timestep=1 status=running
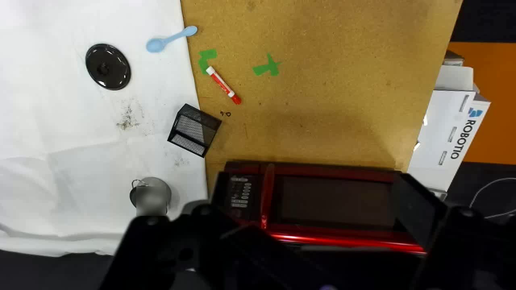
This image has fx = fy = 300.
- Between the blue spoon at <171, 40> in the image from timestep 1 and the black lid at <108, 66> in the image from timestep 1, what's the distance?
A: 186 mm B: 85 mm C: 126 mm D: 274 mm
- A
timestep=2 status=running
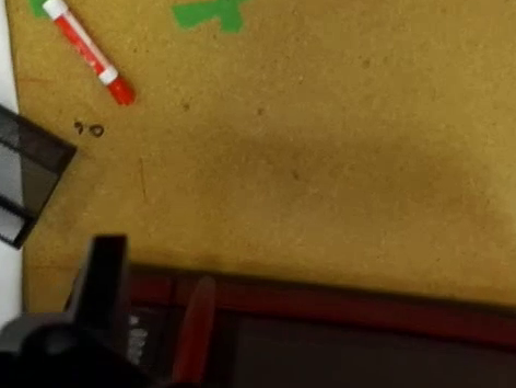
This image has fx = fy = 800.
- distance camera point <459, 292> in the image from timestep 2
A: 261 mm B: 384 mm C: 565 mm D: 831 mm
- D
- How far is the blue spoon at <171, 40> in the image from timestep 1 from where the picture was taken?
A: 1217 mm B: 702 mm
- B
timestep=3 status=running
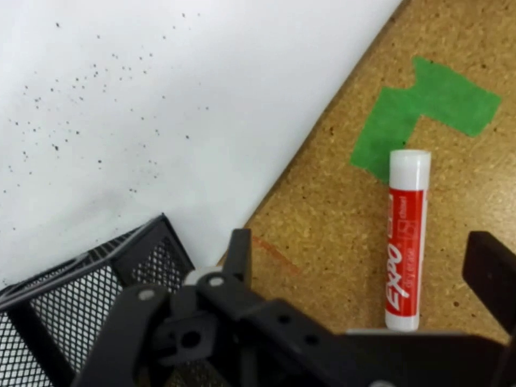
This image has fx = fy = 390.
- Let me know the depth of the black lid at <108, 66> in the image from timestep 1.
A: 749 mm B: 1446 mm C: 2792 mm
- A
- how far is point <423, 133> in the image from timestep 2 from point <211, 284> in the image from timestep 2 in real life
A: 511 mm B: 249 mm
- B
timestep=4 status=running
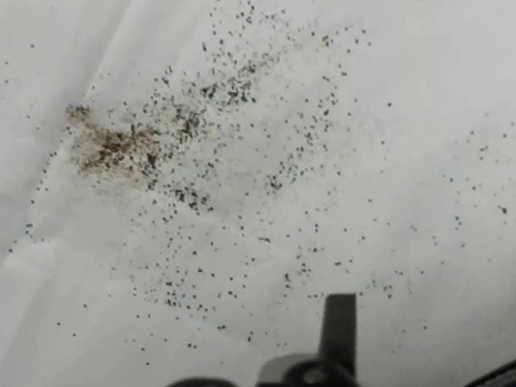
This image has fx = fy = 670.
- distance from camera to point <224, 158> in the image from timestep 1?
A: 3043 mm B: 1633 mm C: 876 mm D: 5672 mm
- C
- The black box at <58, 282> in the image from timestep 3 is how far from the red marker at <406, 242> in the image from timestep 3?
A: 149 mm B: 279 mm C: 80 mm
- A
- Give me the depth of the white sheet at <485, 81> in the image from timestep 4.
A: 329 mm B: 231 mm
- B
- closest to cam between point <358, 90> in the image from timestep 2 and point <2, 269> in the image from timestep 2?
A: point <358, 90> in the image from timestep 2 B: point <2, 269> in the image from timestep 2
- A
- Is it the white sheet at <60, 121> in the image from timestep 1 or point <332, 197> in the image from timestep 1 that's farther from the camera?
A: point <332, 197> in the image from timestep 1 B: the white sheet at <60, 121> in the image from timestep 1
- B
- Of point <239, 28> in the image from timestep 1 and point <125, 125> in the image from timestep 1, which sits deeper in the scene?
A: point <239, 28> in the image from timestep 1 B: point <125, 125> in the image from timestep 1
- B
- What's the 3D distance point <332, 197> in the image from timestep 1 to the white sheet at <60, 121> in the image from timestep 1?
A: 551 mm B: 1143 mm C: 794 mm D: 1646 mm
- C
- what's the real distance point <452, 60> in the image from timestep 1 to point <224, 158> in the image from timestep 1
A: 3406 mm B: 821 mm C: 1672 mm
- B
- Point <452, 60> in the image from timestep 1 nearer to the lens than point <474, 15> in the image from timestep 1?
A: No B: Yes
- B
